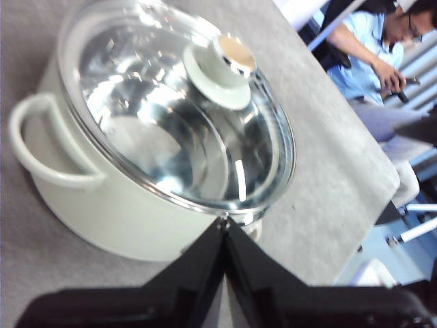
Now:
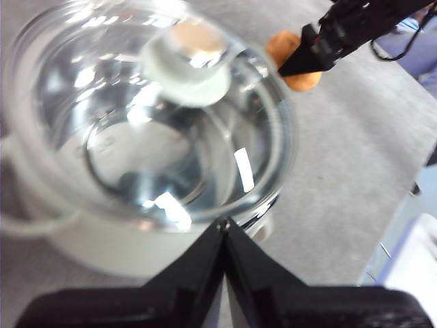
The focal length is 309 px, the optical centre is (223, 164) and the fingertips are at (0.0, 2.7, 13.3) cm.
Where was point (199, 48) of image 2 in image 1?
[234, 59]
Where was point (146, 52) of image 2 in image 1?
[187, 54]
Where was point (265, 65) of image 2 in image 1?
[271, 94]
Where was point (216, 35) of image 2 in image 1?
[250, 52]
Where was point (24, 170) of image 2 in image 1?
[57, 122]
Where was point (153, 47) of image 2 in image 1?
[193, 52]
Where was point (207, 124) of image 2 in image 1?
[207, 134]
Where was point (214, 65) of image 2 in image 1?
[246, 76]
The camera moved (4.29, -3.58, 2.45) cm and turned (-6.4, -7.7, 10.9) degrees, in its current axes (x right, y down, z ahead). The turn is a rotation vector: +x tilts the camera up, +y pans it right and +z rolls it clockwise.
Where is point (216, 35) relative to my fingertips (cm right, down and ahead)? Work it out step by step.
Match in image 1: (250, 52)
Lens distortion: small
Without the rotation = (250, 52) rotated by (6.4, 7.7, -10.9) degrees = (268, 2)
Disparity in x = 268 - 216 = 52 px
Pixels from centre = 268 - 223 = 45 px
Depth = (focal length * move right - pixels from centre * move ahead) / disparity = (309 * 4.29 - 45 * 2.45) / 52 = (1325.61 - 110.25) / 52 = 1215.36 / 52 = 23.4 cm
Right of the camera = (x - centre x) * depth / focal length = (216 - 223) * 23.4 / 309 = -0.5 cm
Down from the camera = (y - centre y) * depth / focal length = (35 - 164) * 23.4 / 309 = -9.8 cm
From the fingertips = (right, down, depth) - fingertips = (-0.5, -9.8, 23.4) - (0.0, 2.7, 13.3) = (-0.5, -12.5, 10.1) cm
Between the fingers? no
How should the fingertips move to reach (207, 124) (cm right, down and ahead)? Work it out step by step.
Match in image 1: (207, 134)
Lens distortion: small
Without the rotation = (207, 134) rotated by (6.4, 7.7, -10.9) degrees = (240, 98)
Disparity in x = 240 - 207 = 33 px
Pixels from centre = 240 - 223 = 17 px
Depth = (focal length * move right - pixels from centre * move ahead) / disparity = (309 * 4.29 - 17 * 2.45) / 33 = (1325.61 - 41.65) / 33 = 1283.96 / 33 = 38.9 cm
Right of the camera = (x - centre x) * depth / focal length = (207 - 223) * 38.9 / 309 = -2.0 cm
Down from the camera = (y - centre y) * depth / focal length = (124 - 164) * 38.9 / 309 = -5.0 cm
From the fingertips = (right, down, depth) - fingertips = (-2.0, -5.0, 38.9) - (0.0, 2.7, 13.3) = (-2.0, -7.7, 25.6) cm
Between the fingers? no
